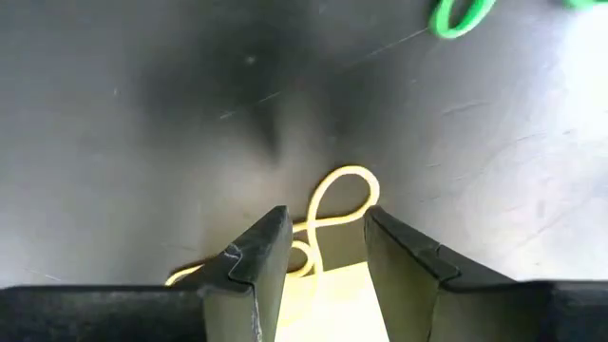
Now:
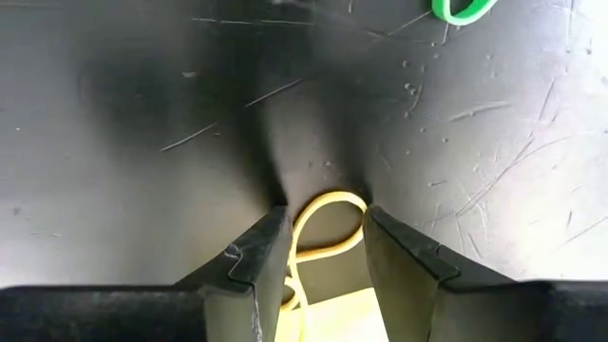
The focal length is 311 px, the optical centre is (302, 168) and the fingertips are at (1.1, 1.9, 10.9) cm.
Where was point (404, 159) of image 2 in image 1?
[404, 143]
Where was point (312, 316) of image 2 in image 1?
[325, 283]
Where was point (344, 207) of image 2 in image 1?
[356, 179]
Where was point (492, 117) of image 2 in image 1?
[477, 113]
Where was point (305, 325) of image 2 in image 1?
[318, 291]
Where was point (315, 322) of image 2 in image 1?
[329, 289]
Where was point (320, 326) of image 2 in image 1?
[334, 293]
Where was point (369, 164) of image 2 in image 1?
[375, 145]
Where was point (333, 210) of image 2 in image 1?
[346, 182]
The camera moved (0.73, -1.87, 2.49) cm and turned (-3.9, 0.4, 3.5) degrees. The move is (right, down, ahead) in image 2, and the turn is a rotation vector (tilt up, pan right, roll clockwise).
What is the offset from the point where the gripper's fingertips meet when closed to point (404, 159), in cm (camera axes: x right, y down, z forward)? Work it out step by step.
Same point in image 1: (404, 143)
Lens distortion: small
With the camera's turn undone = (404, 143) rotated by (3.9, -0.4, -3.5) degrees = (400, 115)
Parallax in y = 115 - 159 = -44 px
Pixels from centre = 115 - 168 = -53 px
Depth = (focal length × move down - pixels from centre × move ahead) / parallax = (311 × (-1.87) - (-53) × 2.49) / (-44) = (-581.57 - (-131.97)) / (-44) = -449.6 / (-44) = 10.2 cm
Right of the camera = (x - centre x) × depth / focal length = (404 - 302) × 10.2 / 311 = 3.3 cm
Down from the camera = (y - centre y) × depth / focal length = (159 - 168) × 10.2 / 311 = -0.3 cm
Offset = (right, down, depth) - fingertips = (3.3, -0.3, 10.2) - (1.1, 1.9, 10.9) = (2.2, -2.2, -0.7) cm
Between the fingers? no
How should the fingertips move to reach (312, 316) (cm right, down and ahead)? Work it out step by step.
Same point in image 1: (325, 283)
Lens distortion: small
With the camera's turn undone = (325, 283) rotated by (3.9, -0.4, -3.5) degrees = (329, 258)
Parallax in y = 258 - 316 = -58 px
Pixels from centre = 258 - 168 = 90 px
Depth = (focal length × move down - pixels from centre × move ahead) / parallax = (311 × (-1.87) - 90 × 2.49) / (-58) = (-581.57 - 224.1) / (-58) = -805.67 / (-58) = 13.9 cm
Right of the camera = (x - centre x) × depth / focal length = (312 - 302) × 13.9 / 311 = 0.4 cm
Down from the camera = (y - centre y) × depth / focal length = (316 - 168) × 13.9 / 311 = 6.6 cm
Offset = (right, down, depth) - fingertips = (0.4, 6.6, 13.9) - (1.1, 1.9, 10.9) = (-0.7, 4.7, 3.0) cm
Between the fingers? no
